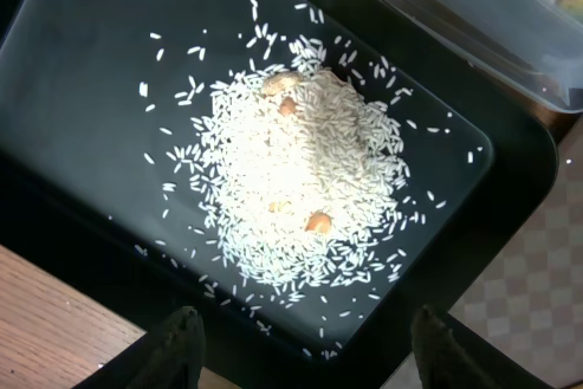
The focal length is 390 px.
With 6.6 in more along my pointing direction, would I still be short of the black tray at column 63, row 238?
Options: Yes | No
No

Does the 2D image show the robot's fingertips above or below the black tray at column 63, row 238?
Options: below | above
below

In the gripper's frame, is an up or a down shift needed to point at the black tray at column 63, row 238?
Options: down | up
down

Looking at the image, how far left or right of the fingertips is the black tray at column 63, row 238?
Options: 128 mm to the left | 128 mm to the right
128 mm to the left

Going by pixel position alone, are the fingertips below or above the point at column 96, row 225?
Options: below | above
below

